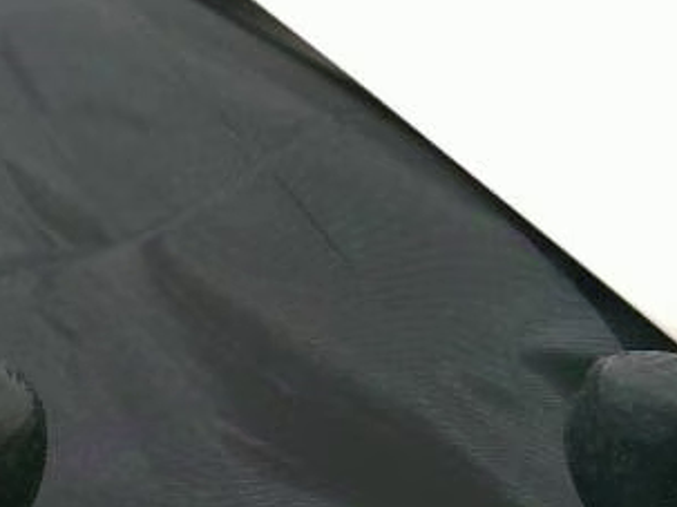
**What's the z-distance of pixel 287,407 from the camera? Give it in cm.**
22.3

**what depth is pixel 383,72 at
Give it in cm.**
32.7

**What's the camera's distance to pixel 18,474? Give it in cm.**
8.6

**Give the depth of pixel 470,219 relative to the camera. Give it in cm.**
27.4

**How far back from the lens is pixel 41,155? Give it in cm.**
31.0

**Checking: how far is pixel 510,266 from my camera right now? Give it in cm.**
25.8

**Checking: how far is pixel 664,304 from my camera right now? Give it in cm.**
24.6

